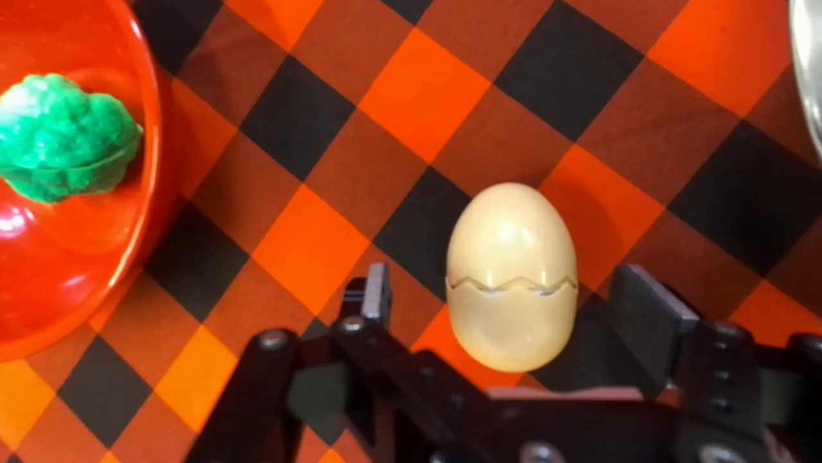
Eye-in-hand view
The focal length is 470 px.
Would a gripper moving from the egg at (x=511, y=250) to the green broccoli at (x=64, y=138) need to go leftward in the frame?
yes
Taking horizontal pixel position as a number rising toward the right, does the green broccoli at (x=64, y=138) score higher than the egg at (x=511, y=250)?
no
